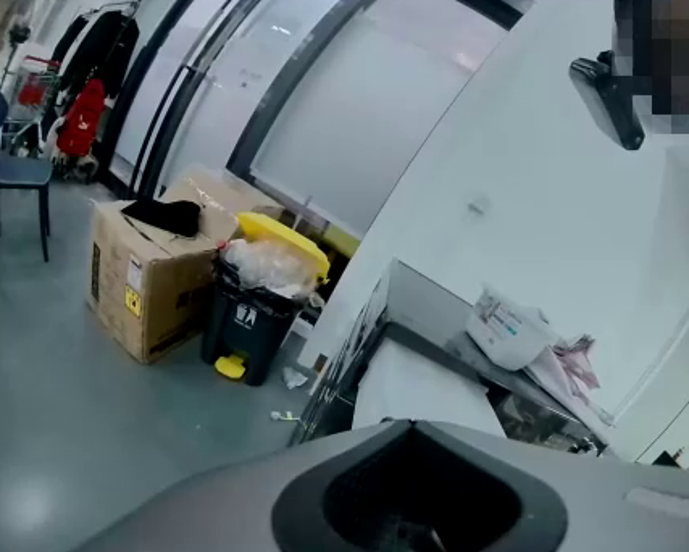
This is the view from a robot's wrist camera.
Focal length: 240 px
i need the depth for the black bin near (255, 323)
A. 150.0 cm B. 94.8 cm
B
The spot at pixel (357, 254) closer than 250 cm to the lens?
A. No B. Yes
B
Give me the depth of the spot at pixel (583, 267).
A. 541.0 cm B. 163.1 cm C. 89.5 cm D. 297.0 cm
C
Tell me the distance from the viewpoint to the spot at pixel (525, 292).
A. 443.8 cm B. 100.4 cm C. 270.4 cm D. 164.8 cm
B
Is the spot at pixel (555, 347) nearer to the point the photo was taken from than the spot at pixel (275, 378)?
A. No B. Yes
B
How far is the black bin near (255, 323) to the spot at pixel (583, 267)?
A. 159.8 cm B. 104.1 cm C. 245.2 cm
A
